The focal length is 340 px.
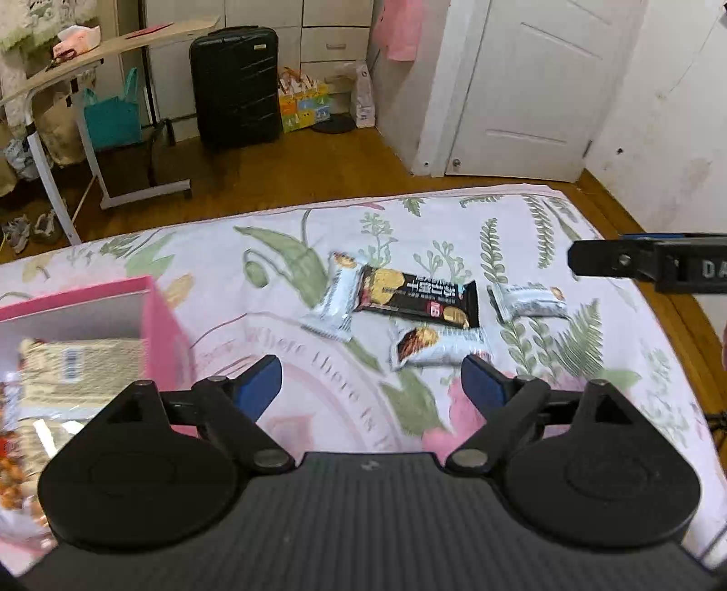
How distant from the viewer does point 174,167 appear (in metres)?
1.235

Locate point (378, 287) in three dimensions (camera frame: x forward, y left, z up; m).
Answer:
(0.349, -0.012, -0.007)

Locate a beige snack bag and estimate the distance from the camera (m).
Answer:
(82, 368), 0.187 m

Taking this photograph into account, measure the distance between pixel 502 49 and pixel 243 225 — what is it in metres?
1.134

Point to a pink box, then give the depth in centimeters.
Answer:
(156, 313), 20.9 centimeters

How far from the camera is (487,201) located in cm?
50.0

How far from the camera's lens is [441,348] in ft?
0.969

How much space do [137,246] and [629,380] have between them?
64.3 centimetres

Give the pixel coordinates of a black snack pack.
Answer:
[416,298]

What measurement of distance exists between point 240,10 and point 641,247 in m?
1.608

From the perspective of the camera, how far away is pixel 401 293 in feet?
1.136

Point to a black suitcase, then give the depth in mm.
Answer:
(234,82), 1109 mm

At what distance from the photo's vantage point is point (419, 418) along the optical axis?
0.886ft

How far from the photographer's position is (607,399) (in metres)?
0.074

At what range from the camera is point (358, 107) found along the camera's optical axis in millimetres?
1517

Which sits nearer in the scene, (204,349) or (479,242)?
(204,349)

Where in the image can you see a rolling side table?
(91, 59)

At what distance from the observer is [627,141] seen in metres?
1.162

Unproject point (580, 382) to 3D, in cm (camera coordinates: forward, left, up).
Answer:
(30.2, -23.0, -11.0)

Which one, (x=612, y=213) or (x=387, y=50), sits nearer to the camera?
(x=387, y=50)

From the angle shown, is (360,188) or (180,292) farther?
(360,188)

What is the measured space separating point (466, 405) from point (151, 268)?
38.0 cm

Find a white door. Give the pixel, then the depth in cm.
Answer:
[536, 82], 106.7 cm
